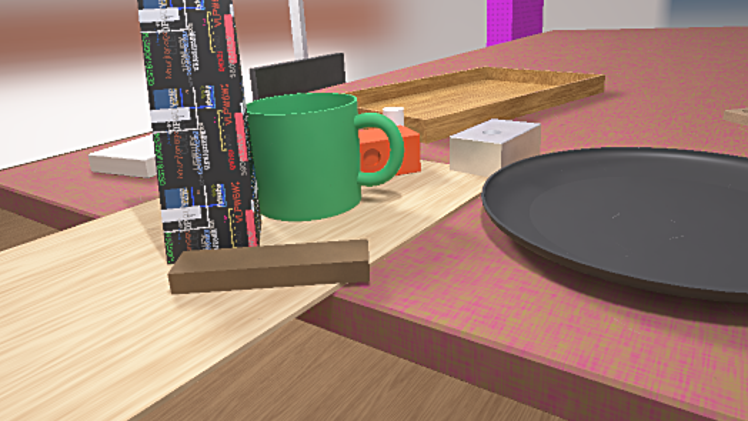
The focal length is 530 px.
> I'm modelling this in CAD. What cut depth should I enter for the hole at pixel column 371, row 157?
0.3 centimetres.
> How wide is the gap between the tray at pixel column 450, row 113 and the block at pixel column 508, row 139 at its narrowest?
7.0 centimetres.
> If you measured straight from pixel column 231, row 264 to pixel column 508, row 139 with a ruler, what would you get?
24.1 centimetres.
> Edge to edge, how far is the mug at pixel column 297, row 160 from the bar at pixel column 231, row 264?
6.0 centimetres.
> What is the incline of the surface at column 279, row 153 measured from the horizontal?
89 degrees.
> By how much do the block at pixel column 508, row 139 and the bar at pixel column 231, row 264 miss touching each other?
16.0 centimetres.
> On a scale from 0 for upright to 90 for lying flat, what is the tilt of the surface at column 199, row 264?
89 degrees.
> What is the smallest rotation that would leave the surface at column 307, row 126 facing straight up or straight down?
90 degrees.
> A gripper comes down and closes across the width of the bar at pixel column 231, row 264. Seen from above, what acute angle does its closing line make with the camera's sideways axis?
90 degrees.
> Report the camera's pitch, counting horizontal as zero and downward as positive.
22 degrees.
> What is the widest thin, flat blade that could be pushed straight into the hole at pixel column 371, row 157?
1.5 centimetres.
